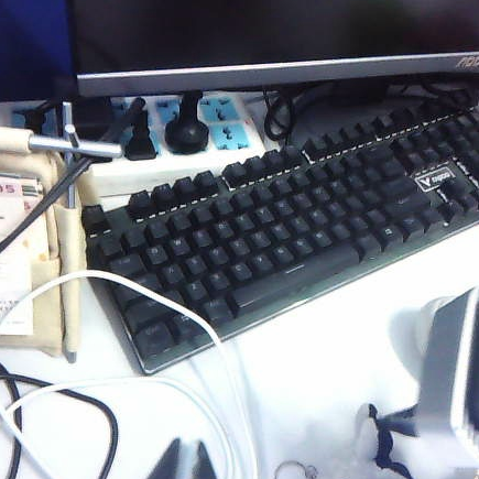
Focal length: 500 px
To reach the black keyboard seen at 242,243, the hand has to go right.
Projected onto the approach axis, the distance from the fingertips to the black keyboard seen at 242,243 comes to 27.8 cm.
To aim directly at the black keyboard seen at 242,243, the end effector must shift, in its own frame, down.
